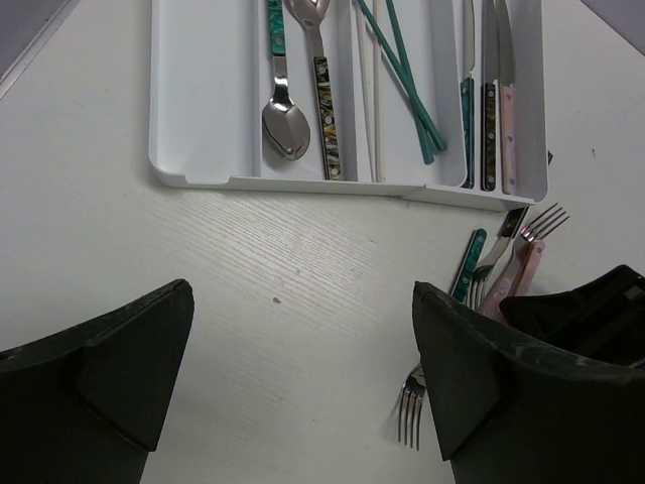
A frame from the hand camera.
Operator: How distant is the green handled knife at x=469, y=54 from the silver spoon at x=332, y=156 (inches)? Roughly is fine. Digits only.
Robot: 8
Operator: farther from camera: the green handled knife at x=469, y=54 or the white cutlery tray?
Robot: green handled knife
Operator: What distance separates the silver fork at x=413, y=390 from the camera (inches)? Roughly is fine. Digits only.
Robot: 14
